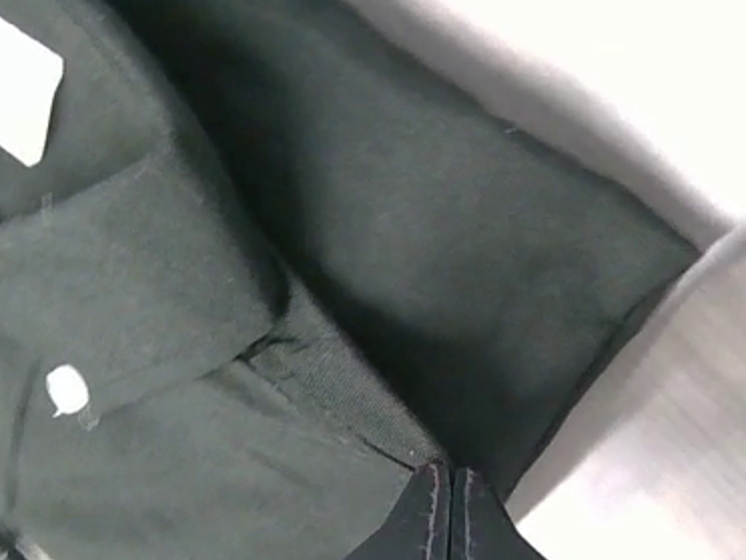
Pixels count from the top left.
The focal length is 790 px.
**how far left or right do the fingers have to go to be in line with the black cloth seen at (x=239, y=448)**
54 mm left to line up with the black cloth seen at (x=239, y=448).

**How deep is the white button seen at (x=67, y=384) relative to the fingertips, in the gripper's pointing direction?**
Something like 47 mm.

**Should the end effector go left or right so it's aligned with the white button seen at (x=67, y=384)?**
Going by the photo, left.

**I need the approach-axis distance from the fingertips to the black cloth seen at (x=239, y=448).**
32 mm in the pointing direction.

